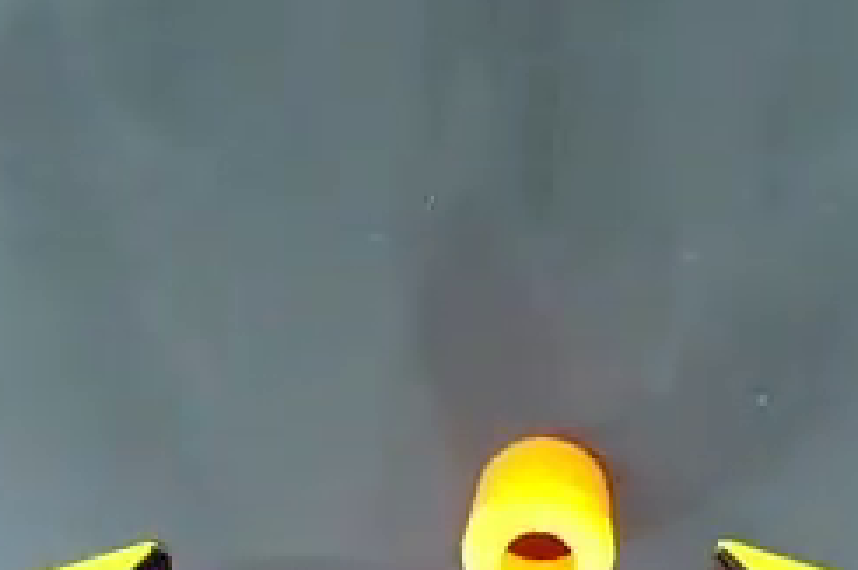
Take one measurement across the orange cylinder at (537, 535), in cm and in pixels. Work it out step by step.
True span ~ 2.6 cm
Edges: (464, 535), (611, 535)
Span in pixels = 611 - 464 = 147 px
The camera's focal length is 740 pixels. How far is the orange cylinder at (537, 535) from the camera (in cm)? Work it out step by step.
Distance from the camera = focal length * true span / span in pixels = 740 * 2.6 / 147 = 13.1 cm
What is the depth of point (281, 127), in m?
0.19
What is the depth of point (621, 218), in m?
0.18
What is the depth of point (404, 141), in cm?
18.6
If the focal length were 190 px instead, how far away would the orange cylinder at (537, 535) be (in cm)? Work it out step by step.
Distance from the camera = focal length * true span / span in pixels = 190 * 2.6 / 147 = 3.4 cm
